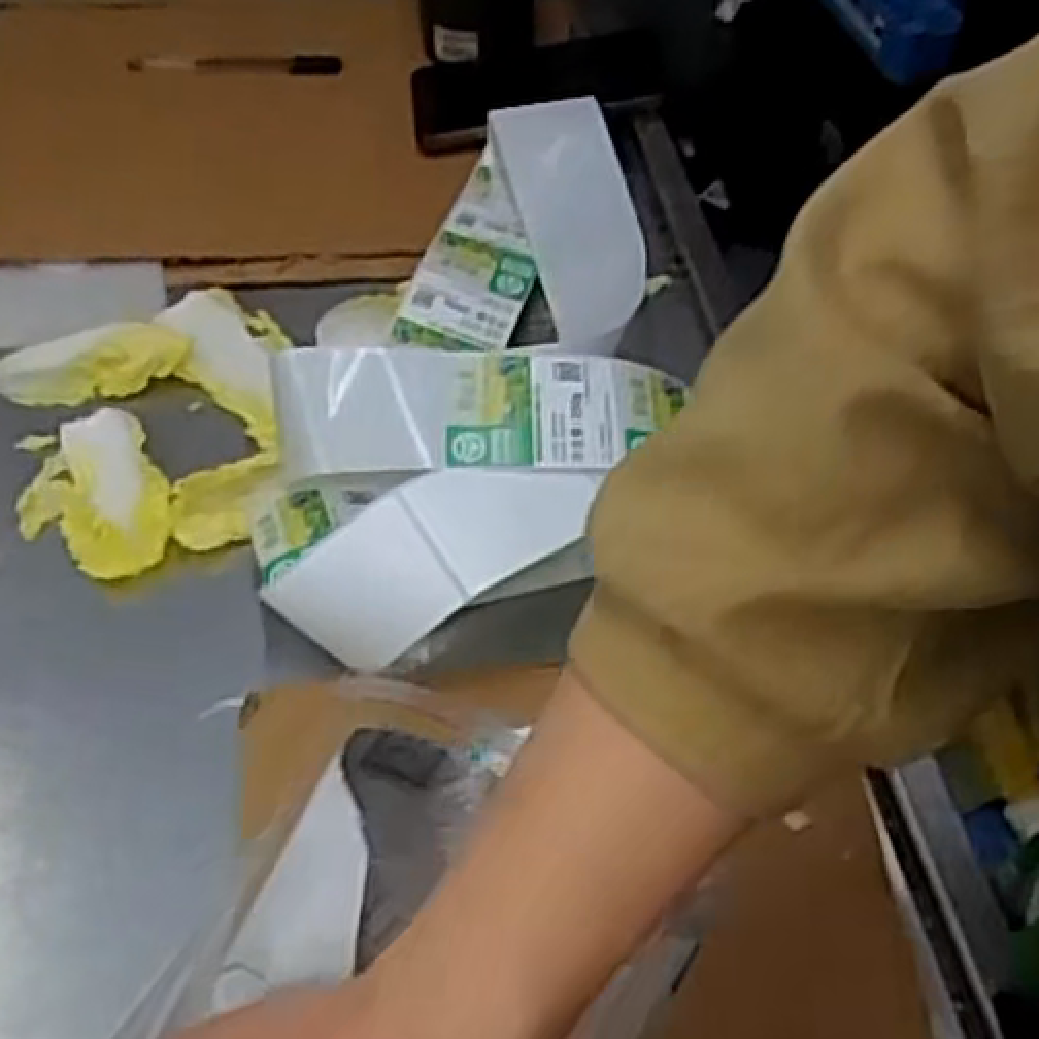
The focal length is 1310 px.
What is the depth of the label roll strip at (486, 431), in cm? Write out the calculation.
Edge pixels: (633, 201), (267, 611)
True size ≈ 28.2 cm
Size in the image = √((633 − 267)² + (611 − 201)²) = 550 px
Depth = focal length × true size ÷ size in the image = 1310 × 28.2 ÷ 550 = 67.2 cm
